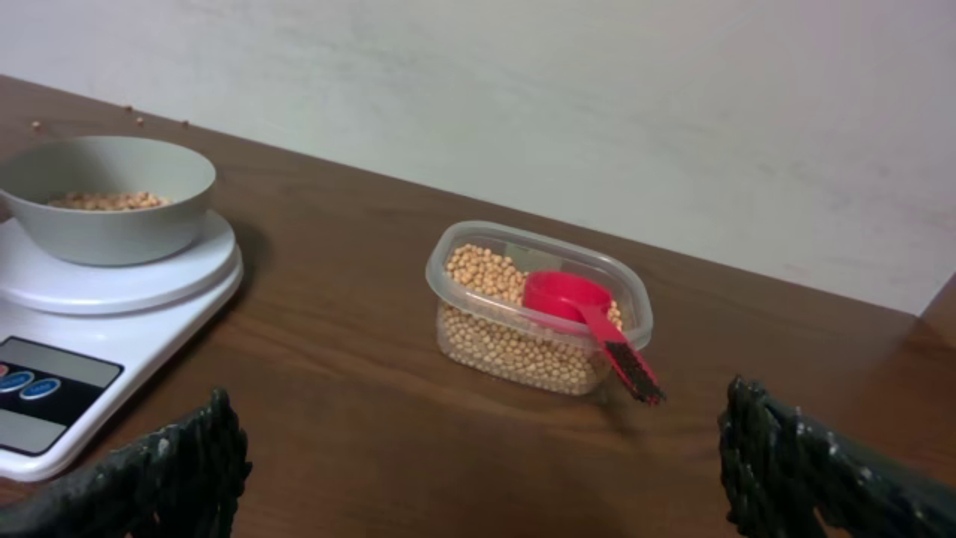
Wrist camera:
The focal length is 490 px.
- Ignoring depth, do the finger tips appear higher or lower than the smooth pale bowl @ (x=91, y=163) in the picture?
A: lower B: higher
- A
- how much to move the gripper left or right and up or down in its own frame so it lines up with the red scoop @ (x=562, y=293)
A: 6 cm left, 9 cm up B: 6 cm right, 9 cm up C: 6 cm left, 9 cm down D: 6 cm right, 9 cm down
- D
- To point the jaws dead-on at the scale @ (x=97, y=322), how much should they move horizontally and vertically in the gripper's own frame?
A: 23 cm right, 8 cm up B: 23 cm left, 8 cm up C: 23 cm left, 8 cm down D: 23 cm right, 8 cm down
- C
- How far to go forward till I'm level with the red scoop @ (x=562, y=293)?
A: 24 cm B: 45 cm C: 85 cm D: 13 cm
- A
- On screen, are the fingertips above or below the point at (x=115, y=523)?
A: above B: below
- A
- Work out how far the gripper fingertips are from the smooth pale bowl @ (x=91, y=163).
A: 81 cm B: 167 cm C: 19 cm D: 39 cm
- D
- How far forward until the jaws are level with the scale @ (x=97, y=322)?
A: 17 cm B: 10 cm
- A
